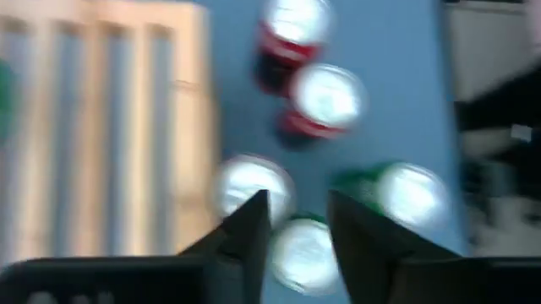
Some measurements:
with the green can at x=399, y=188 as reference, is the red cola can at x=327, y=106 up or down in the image up
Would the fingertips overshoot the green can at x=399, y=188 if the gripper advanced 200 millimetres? yes
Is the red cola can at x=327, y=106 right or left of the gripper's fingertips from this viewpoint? right
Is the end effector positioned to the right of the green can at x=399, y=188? no
